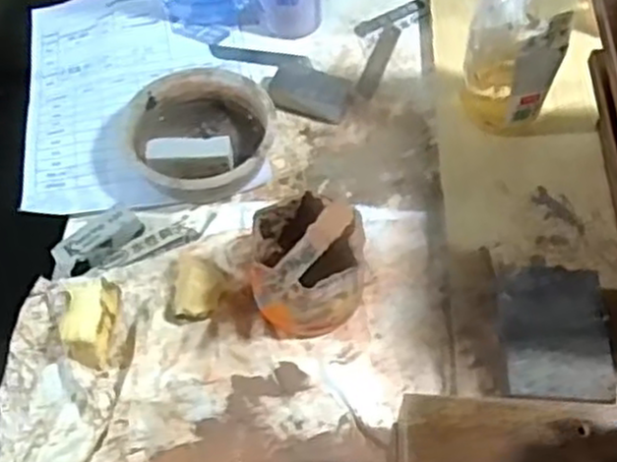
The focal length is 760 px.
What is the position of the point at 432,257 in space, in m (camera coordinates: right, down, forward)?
(0.097, 0.020, 0.591)

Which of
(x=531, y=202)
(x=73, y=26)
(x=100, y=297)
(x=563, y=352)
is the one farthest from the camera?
(x=73, y=26)

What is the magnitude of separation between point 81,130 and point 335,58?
0.24m

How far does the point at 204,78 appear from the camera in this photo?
658mm

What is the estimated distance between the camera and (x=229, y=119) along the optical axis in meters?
0.67

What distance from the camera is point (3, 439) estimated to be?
50.6cm

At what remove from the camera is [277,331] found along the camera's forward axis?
554 millimetres

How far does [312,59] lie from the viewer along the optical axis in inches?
28.29

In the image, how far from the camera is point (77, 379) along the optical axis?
1.706 feet

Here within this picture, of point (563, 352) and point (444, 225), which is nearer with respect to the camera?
point (563, 352)

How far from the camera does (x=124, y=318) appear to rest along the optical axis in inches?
22.08

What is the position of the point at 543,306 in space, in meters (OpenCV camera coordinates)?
(0.156, 0.050, 0.506)

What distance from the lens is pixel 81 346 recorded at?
0.52 metres

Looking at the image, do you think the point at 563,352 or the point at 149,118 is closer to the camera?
the point at 563,352

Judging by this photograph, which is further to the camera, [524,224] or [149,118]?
[149,118]

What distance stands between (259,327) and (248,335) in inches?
0.40

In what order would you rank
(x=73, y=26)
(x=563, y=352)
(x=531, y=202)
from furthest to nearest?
(x=73, y=26) > (x=531, y=202) > (x=563, y=352)

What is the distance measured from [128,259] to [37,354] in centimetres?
10.0

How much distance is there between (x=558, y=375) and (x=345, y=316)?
154 millimetres

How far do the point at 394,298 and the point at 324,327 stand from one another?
6.3 cm

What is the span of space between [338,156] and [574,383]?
27.8cm

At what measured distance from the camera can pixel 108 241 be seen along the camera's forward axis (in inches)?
23.07

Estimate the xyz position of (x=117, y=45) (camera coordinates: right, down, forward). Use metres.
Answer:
(-0.186, -0.180, 0.732)
